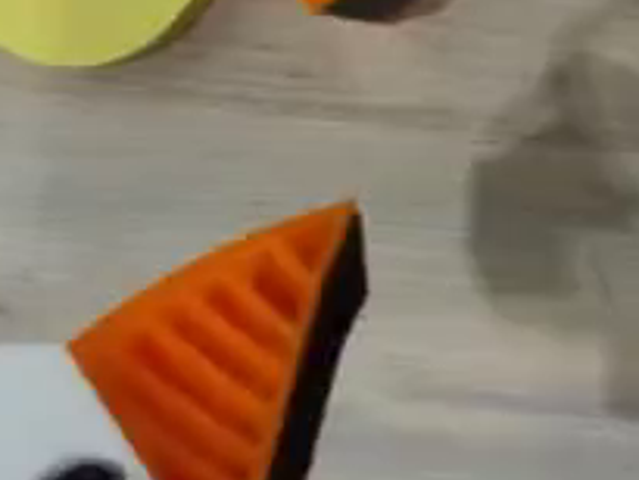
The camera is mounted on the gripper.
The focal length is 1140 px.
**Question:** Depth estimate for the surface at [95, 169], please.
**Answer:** I'd estimate 0.408 metres.

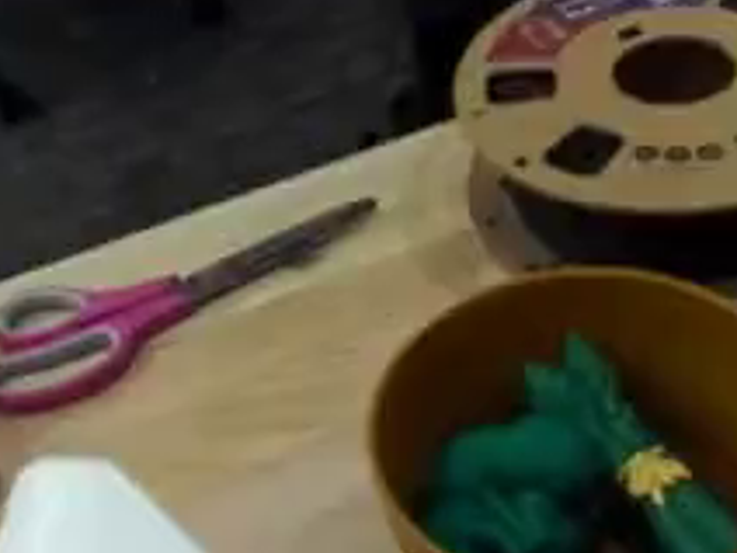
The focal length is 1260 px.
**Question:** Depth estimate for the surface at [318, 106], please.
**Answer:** I'd estimate 2.441 metres.

